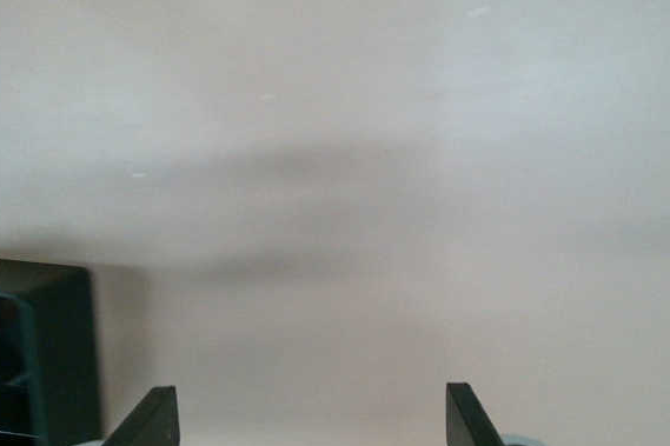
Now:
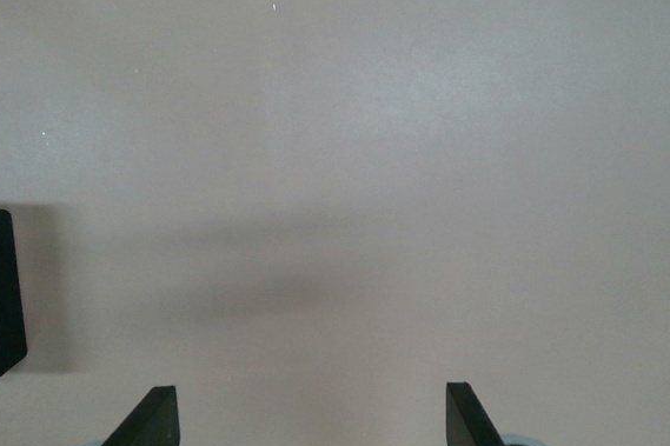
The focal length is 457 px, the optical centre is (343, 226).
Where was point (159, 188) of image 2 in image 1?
[278, 264]
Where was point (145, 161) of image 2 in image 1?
[262, 227]
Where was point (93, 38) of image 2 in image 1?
[203, 55]
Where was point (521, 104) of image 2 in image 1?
out of view
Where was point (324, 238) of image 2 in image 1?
[501, 348]
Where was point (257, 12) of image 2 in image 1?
[444, 28]
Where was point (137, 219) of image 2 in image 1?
[245, 301]
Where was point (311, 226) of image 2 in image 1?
[485, 331]
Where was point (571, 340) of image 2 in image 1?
out of view
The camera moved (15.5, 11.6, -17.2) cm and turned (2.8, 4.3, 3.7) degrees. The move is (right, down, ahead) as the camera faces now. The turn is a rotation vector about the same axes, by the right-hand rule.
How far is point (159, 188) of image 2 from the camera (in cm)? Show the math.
Same point in image 1: (278, 264)
Lens distortion: small
Corrected for the turn = (278, 264) rotated by (-2.8, -4.3, -3.7) degrees = (246, 293)
Parallax in y = 293 - 188 = 105 px
Pixels from centre = 293 - 226 = 67 px
Depth = (focal length × move down - pixels from centre × move ahead) / parallax = (457 × 11.6 - 67 × (-17.2)) / 105 = (5301.2 - (-1152.4)) / 105 = 6453.6 / 105 = 61.5 cm
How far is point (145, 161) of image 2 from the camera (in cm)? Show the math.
Same point in image 1: (262, 227)
Lens distortion: small
Corrected for the turn = (262, 227) rotated by (-2.8, -4.3, -3.7) degrees = (227, 256)
Parallax in y = 256 - 161 = 95 px
Pixels from centre = 256 - 226 = 30 px
Depth = (focal length × move down - pixels from centre × move ahead) / parallax = (457 × 11.6 - 30 × (-17.2)) / 95 = (5301.2 - (-516)) / 95 = 5817.2 / 95 = 61.2 cm
